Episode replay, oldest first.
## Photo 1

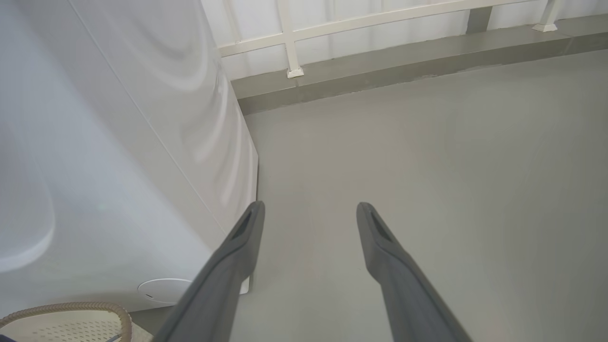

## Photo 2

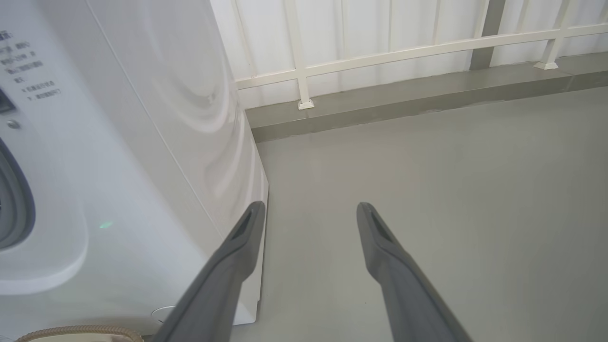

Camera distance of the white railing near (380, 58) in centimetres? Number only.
101.2
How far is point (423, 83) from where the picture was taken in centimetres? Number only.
113.5
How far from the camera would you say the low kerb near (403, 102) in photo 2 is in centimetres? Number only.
100.6
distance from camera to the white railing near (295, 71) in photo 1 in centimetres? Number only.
104.1
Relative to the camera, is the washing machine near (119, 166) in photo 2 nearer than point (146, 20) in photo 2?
Yes
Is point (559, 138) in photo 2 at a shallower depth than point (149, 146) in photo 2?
No
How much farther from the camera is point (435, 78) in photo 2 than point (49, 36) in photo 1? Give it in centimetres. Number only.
99.2
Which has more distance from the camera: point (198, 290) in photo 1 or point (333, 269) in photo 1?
point (333, 269) in photo 1
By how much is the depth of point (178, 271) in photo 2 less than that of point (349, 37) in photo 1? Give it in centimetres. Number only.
76.3
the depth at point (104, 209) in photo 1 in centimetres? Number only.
26.3
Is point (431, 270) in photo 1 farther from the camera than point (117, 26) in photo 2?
Yes
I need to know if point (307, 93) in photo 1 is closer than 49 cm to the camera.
No
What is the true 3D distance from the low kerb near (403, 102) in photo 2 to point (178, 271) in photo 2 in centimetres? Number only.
104.5
